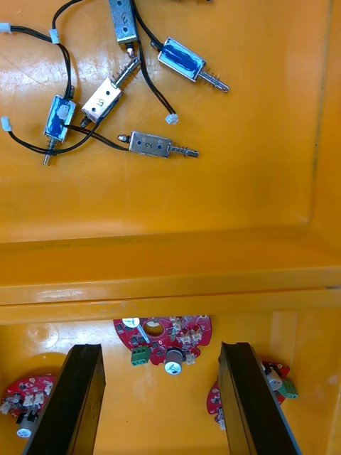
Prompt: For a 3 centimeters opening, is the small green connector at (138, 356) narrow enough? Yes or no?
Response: Yes

